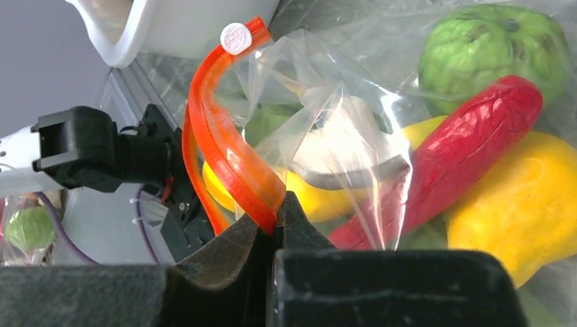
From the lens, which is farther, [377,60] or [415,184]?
[377,60]

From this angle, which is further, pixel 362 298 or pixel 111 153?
pixel 111 153

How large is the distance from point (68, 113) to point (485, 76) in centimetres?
41.0

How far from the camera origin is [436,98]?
0.655ft

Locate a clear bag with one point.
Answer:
(336, 72)

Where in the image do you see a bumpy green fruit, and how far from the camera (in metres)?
(491, 45), 0.178 metres

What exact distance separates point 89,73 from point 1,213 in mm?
880

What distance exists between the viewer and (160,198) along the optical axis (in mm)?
521

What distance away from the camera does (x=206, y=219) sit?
0.451 m

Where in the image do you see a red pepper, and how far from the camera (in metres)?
(460, 147), 0.171 metres

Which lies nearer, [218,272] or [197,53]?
[218,272]

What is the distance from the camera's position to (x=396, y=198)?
18.2 centimetres

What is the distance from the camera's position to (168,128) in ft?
1.741

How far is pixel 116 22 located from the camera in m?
0.384

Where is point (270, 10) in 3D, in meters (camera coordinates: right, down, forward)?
(-0.018, -0.153, 0.379)

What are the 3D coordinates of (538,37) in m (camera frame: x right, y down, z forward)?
(0.119, -0.060, 0.177)

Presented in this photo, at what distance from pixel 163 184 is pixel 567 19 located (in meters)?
0.444

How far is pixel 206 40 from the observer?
1.136 ft

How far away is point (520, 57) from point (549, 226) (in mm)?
79

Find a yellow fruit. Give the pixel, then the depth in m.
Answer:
(531,205), 0.169 m

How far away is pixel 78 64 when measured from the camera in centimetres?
67.1
